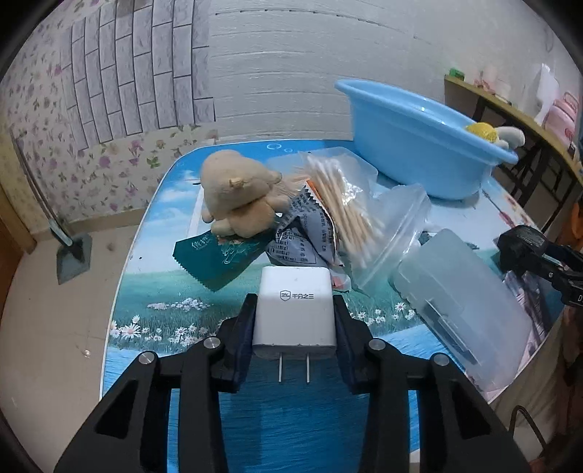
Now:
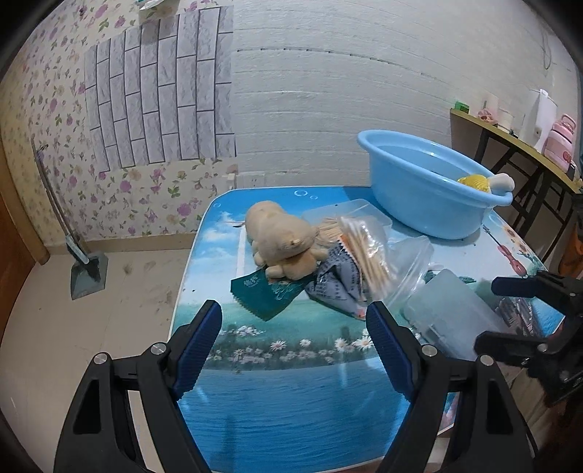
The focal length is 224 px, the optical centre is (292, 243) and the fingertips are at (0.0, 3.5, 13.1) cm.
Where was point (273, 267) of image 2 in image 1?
[219, 222]
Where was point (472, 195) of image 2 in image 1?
[475, 143]
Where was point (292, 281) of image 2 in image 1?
[244, 239]
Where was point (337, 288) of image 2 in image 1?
[302, 247]
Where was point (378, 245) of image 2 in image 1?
[356, 190]
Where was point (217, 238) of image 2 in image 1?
[174, 198]
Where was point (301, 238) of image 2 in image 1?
[245, 178]
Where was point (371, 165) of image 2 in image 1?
[351, 111]
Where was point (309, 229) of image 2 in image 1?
[263, 172]
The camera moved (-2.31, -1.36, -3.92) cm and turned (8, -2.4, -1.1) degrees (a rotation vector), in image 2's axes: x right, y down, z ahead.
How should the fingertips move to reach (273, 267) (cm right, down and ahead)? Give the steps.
Match in image 1: (219, 222)
Lens distortion: small
With the camera's turn undone = (219, 222) rotated by (-8, 2.4, 1.1) degrees = (230, 252)
Shift in x = 230 − 273 = -43 px
Pixels from centre = 230 − 292 = -62 px
Depth = (focal length × move right − pixels from centre × move ahead) ÷ shift = (224 × (-2.31) − (-62) × (-3.92)) ÷ (-43) = (-517.44 − 243.04) ÷ (-43) = -760.48 ÷ (-43) = 17.7 cm
Right of the camera = (x − centre x) × depth ÷ focal length = (273 − 292) × 17.7 ÷ 224 = -1.5 cm
Down from the camera = (y − centre y) × depth ÷ focal length = (267 − 243) × 17.7 ÷ 224 = 1.9 cm
From the fingertips = (right, down, depth) − fingertips = (-1.5, 1.9, 17.7) − (0.0, 3.5, 13.1) = (-1.5, -1.6, 4.6) cm
Is that point where the fingertips would close? no
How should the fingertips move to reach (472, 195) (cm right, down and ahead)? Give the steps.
Match in image 1: (475, 143)
Lens distortion: too large to triangulate
Estimated depth ≈ 16.6 cm
Right of the camera ≈ 17.9 cm
Down from the camera ≈ -4.8 cm
From the fingertips = (right, down, depth) − fingertips = (17.9, -4.8, 16.6) − (0.0, 3.5, 13.1) = (17.9, -8.3, 3.5) cm
Is that point where the fingertips would close? no
